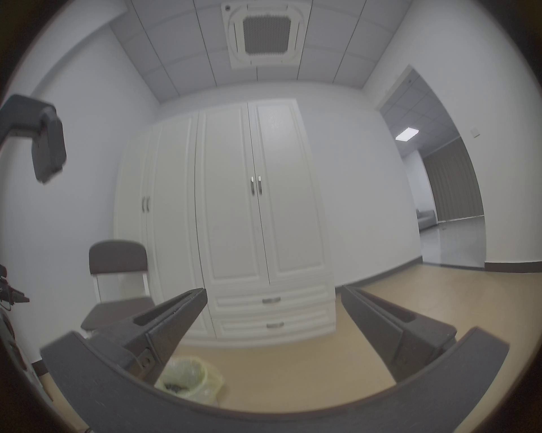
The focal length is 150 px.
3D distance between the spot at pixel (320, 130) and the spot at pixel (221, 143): 124 cm
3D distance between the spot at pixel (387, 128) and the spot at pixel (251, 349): 302 cm
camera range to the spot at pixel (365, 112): 164 cm
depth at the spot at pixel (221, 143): 91 cm
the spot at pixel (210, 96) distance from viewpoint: 155 cm
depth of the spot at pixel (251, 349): 73 cm
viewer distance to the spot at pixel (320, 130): 154 cm
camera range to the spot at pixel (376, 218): 145 cm
